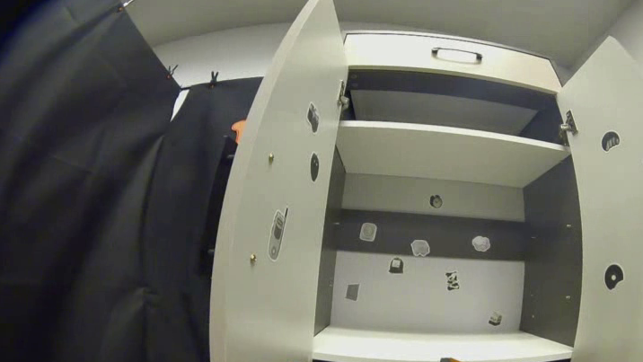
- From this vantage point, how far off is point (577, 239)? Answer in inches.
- Approximately 14 inches.
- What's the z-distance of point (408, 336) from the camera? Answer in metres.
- 0.50 metres.
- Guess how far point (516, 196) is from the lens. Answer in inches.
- Roughly 25 inches from the viewpoint.
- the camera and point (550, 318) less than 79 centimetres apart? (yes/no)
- Yes.
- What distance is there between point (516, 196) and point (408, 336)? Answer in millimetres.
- roughly 498 millimetres
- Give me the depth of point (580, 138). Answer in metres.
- Point (580, 138) sits about 0.36 metres away.
